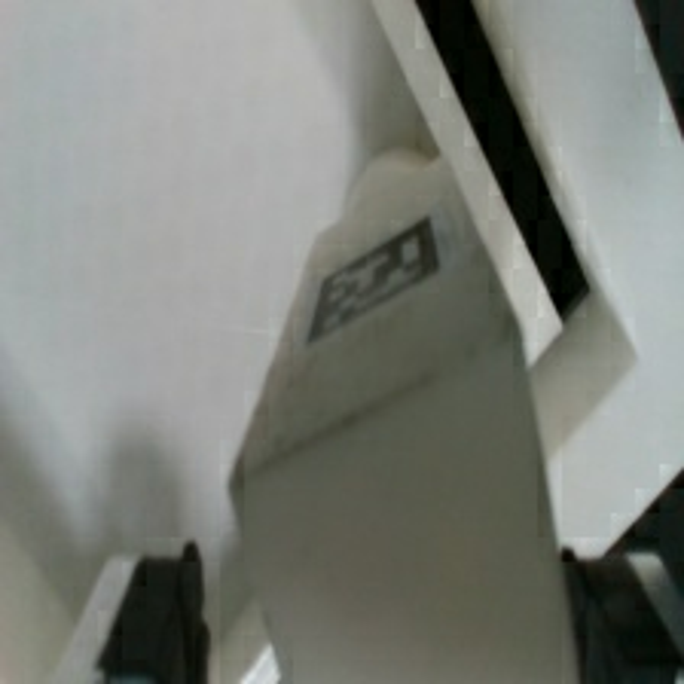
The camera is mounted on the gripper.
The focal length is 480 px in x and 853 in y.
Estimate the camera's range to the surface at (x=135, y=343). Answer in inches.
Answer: 5.6 in
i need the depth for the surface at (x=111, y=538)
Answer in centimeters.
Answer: 15.5 cm
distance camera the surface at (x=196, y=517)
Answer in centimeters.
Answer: 15.1 cm
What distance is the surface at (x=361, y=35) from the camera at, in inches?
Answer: 4.7 in
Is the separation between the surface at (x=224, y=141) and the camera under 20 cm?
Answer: yes
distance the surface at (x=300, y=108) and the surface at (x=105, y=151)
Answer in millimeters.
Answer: 54 mm
